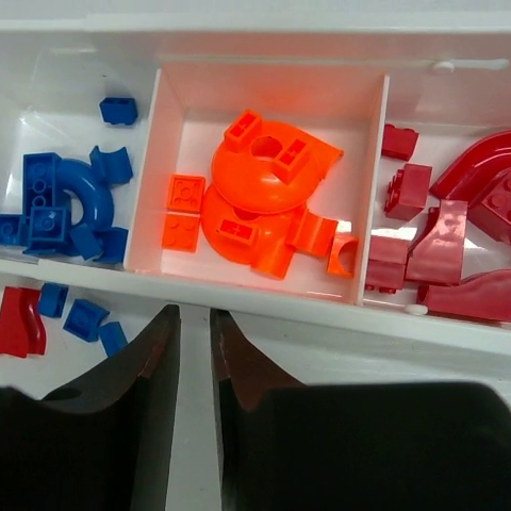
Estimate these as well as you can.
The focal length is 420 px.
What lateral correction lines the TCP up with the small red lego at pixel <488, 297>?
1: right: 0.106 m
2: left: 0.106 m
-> 1
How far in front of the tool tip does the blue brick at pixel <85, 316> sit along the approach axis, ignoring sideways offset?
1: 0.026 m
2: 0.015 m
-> 1
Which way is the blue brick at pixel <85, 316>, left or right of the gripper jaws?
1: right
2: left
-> 2
